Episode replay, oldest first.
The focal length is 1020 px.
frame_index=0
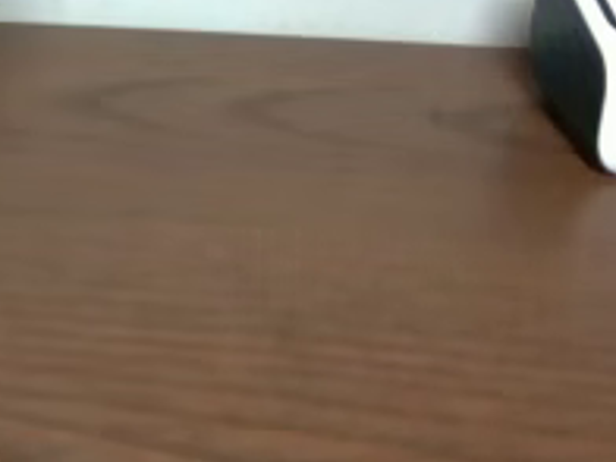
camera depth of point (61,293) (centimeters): 38.8
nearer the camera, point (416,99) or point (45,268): point (45,268)
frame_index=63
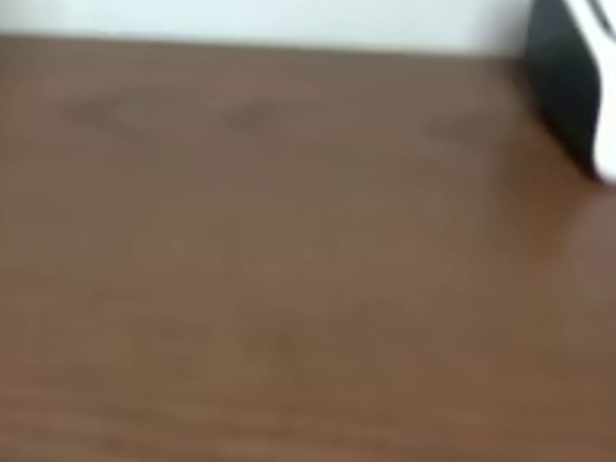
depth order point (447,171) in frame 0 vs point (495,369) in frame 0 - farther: point (447,171) in frame 0
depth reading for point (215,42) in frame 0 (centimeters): 60.0
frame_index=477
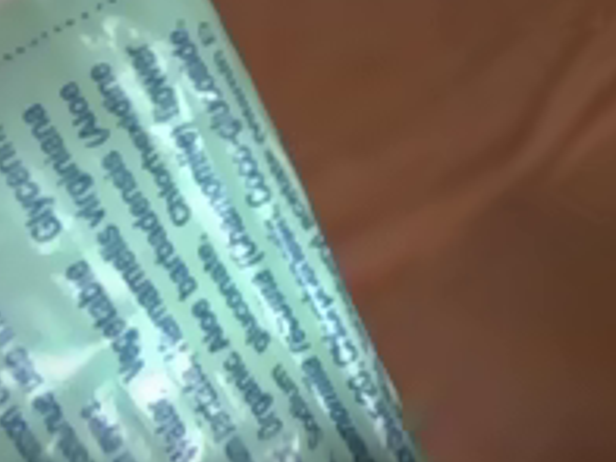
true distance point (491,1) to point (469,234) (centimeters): 10.3
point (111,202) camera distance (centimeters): 6.4
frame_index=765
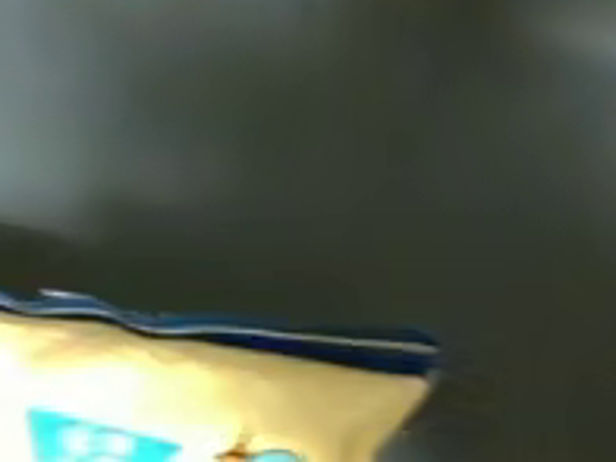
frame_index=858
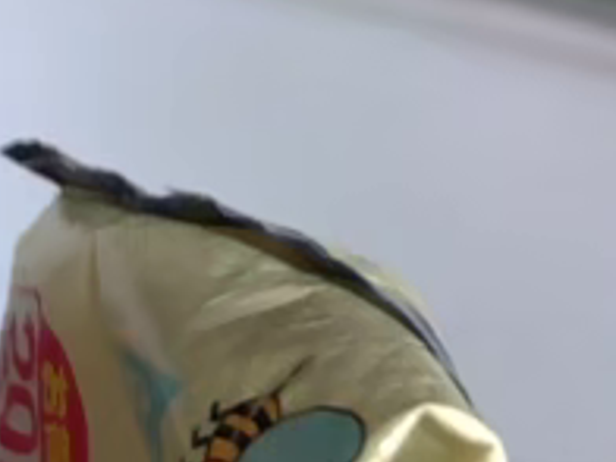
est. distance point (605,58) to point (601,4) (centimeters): 3.0
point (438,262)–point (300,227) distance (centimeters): 9.7
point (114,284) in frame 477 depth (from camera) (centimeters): 6.4
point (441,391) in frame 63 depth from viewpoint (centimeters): 37.4
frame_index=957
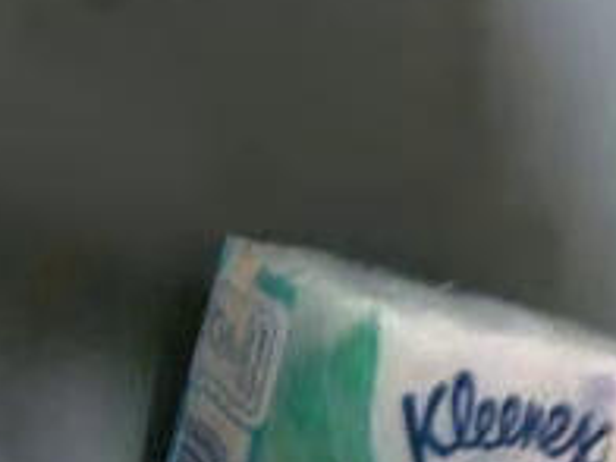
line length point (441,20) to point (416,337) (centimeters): 4.9
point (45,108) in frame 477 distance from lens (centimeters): 6.2
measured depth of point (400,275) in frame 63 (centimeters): 43.2
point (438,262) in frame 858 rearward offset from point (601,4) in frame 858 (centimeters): 9.5
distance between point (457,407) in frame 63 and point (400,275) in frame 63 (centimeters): 7.8
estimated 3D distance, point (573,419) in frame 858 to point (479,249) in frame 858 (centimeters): 21.9
